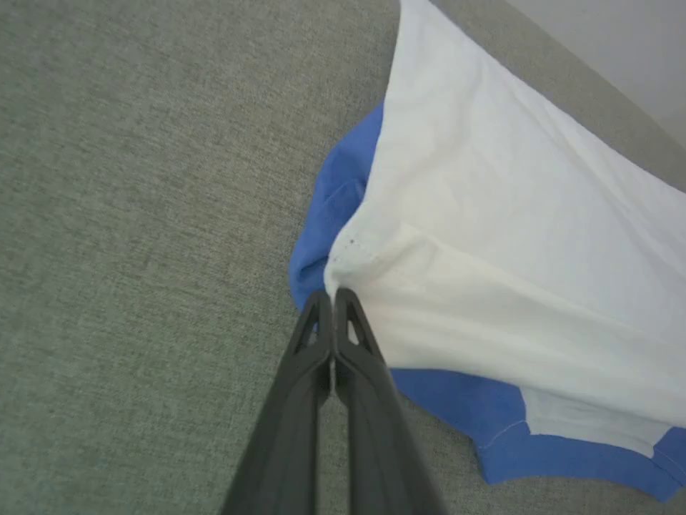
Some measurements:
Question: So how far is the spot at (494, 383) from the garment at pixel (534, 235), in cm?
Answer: 7.8 centimeters

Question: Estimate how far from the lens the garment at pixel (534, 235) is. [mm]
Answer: 181 millimeters

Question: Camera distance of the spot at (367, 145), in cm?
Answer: 14.7 centimeters

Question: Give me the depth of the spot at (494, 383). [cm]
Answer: 15.9 centimeters

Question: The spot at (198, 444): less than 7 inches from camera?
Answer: yep

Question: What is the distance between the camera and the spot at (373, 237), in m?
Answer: 0.126 meters

